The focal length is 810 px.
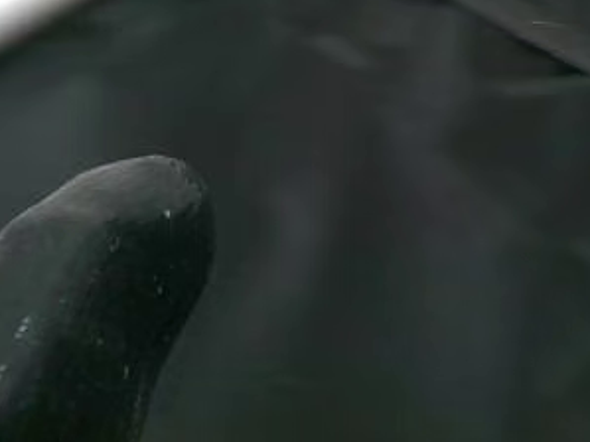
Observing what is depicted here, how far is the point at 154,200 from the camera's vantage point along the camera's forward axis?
86mm

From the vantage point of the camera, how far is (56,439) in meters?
0.066

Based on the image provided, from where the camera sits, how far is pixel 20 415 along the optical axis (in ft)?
0.202

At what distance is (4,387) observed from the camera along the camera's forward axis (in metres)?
0.061

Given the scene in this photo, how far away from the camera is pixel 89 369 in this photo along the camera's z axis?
0.231 ft
